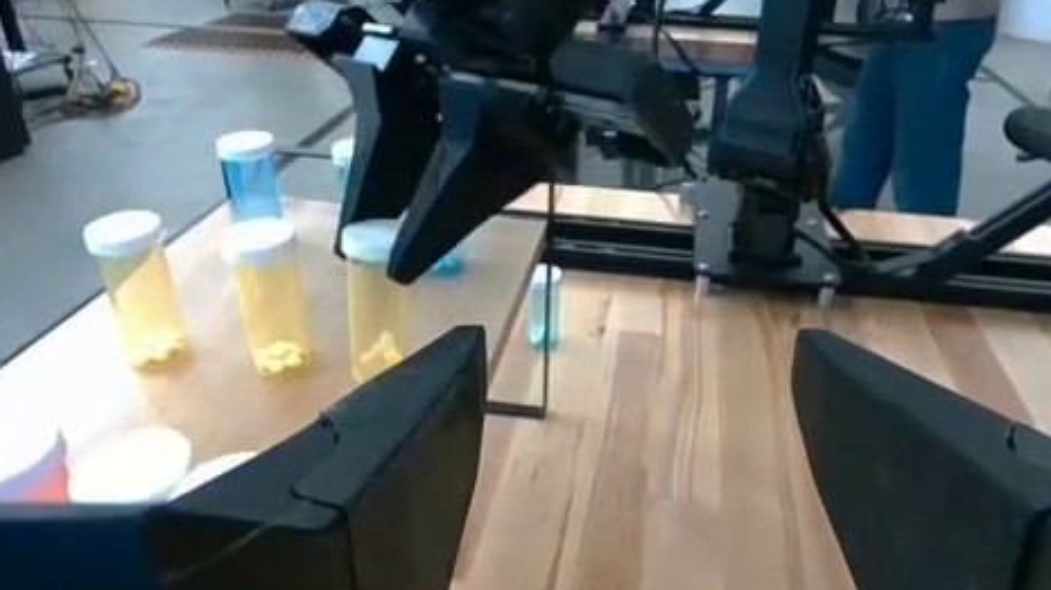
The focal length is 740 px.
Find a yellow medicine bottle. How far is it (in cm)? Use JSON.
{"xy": [123, 238], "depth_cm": 27.9}
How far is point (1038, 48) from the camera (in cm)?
464.7
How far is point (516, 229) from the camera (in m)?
0.421
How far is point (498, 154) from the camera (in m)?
0.285
